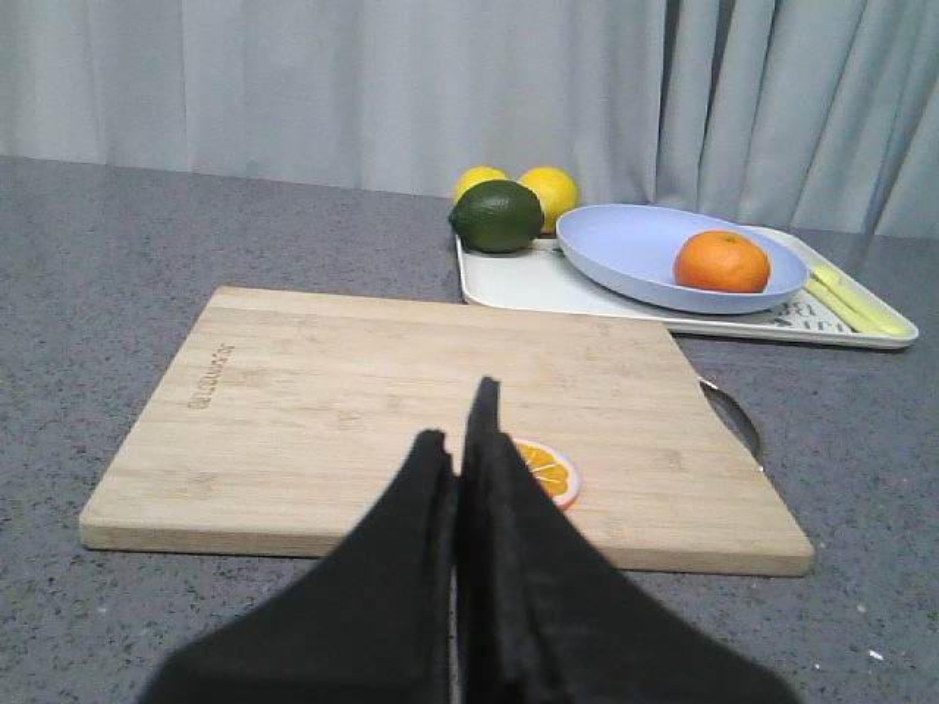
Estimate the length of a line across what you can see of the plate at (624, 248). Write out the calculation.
True size ≈ 21.6 cm
Opposite edges: (558, 236), (803, 285)
Size in the image = √((803 - 558)² + (285 - 236)²) = 250 px
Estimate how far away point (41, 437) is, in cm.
37.4
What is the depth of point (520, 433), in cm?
39.6
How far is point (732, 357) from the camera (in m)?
0.55
